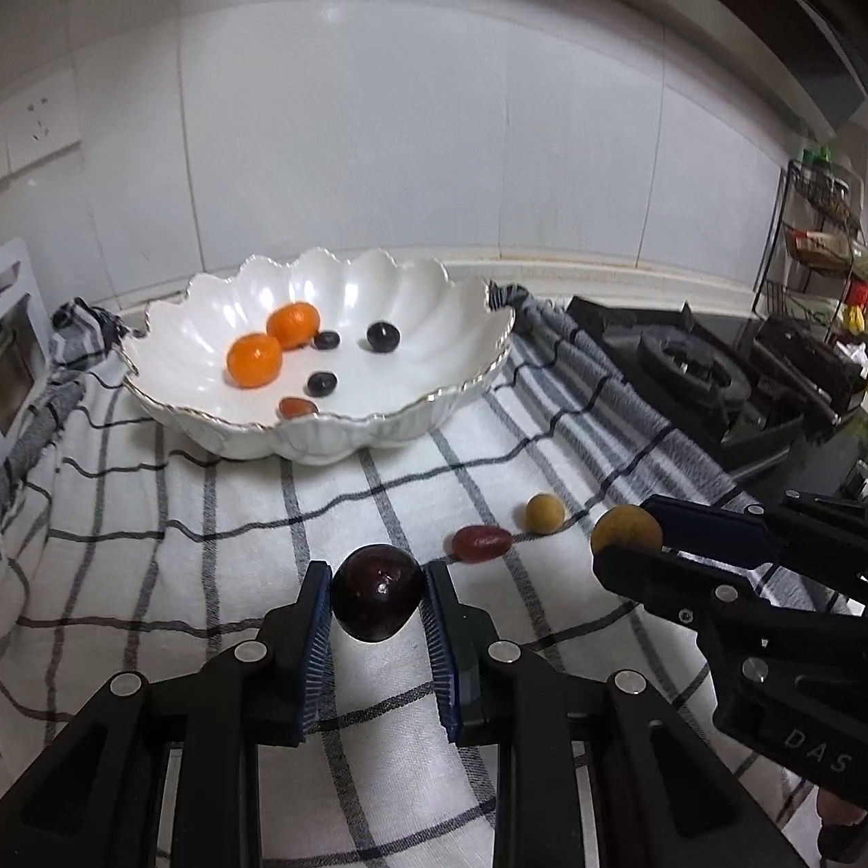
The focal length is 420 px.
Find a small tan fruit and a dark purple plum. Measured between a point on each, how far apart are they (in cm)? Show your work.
Small tan fruit: pixel (544, 514), depth ≈ 21.8 cm
Dark purple plum: pixel (377, 601), depth ≈ 10.7 cm
Gap in the image plane ≈ 9.2 cm
Depth gap = 21.8 - 10.7 = 11.1 cm
Total distance = sqrt(gap in the image plane^2 + depth gap^2) = sqrt(9.2^2 + 11.1^2) = 14.4 cm
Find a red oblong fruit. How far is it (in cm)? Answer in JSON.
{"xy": [480, 543], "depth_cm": 20.9}
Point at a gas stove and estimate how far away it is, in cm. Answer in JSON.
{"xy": [696, 374], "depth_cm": 28.5}
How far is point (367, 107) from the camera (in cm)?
30.1
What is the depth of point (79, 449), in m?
0.269
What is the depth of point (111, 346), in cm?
35.9
